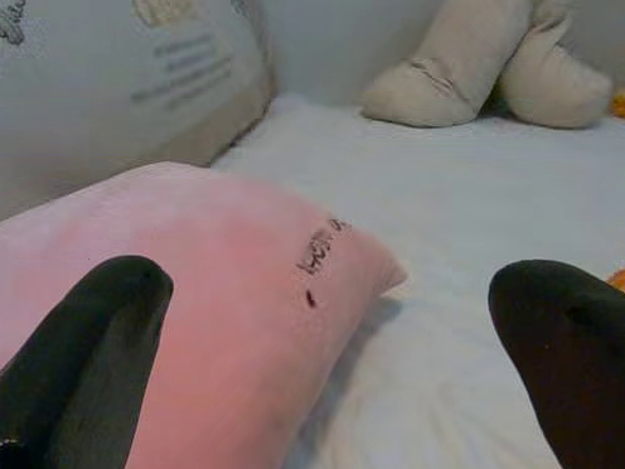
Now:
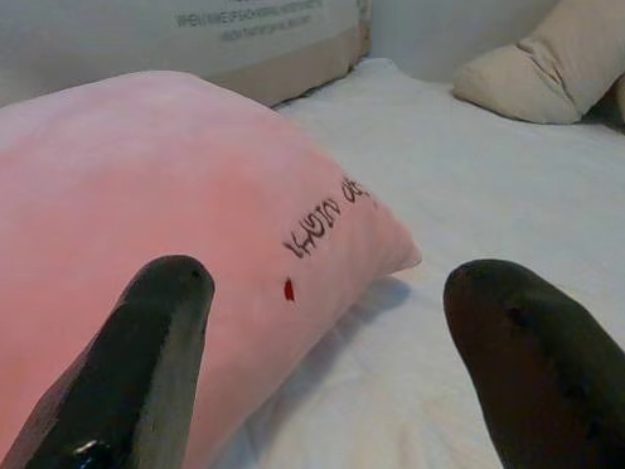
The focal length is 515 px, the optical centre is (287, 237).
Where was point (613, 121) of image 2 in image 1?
[502, 112]
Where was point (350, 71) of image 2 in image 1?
[265, 112]
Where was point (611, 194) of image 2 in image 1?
[524, 176]
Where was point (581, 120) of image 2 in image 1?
[478, 116]
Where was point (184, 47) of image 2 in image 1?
[140, 123]
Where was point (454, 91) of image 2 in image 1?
[365, 112]
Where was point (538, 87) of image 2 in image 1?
[437, 96]
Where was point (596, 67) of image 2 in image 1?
[480, 71]
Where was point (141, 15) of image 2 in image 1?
[102, 103]
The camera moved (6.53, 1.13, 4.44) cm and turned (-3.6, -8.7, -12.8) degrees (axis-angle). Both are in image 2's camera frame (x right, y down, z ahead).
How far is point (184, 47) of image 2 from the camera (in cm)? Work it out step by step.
Match in image 1: (140, 123)
Lens distortion: small
With the camera's turn undone = (140, 123) rotated by (3.6, 8.7, 12.8) degrees = (251, 71)
Disparity in x = 251 − 184 = 67 px
Pixels from centre = 251 − 287 = -36 px
Depth = (focal length × move right − pixels from centre × move ahead) ÷ disparity = (515 × 6.53 − (-36) × 4.44) ÷ 67 = (3362.95 − (-159.84)) ÷ 67 = 3522.79 ÷ 67 = 52.6 cm
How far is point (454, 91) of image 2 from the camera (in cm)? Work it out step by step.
Match in image 1: (365, 112)
Lens distortion: small
With the camera's turn undone = (365, 112) rotated by (3.6, 8.7, 12.8) degrees = (480, 102)
Disparity in x = 480 − 454 = 26 px
Pixels from centre = 480 − 287 = 193 px
Depth = (focal length × move right − pixels from centre × move ahead) ÷ disparity = (515 × 6.53 − 193 × 4.44) ÷ 26 = (3362.95 − 856.92) ÷ 26 = 2506.03 ÷ 26 = 96.4 cm
